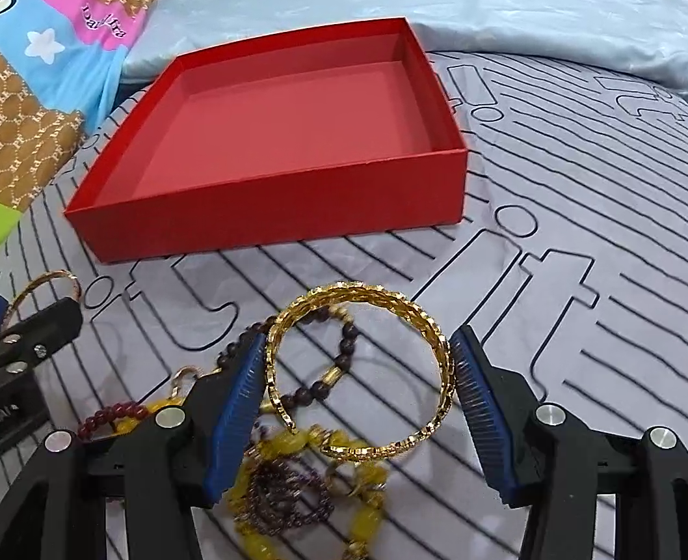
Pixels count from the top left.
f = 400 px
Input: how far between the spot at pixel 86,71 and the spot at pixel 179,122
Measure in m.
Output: 0.233 m
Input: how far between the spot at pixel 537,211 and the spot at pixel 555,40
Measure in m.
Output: 0.243 m
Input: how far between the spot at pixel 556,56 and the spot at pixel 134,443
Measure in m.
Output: 0.451 m
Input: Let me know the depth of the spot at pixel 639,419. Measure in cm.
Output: 13.8 cm
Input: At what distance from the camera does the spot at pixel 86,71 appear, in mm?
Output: 406 mm
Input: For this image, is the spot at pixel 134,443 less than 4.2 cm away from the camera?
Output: no
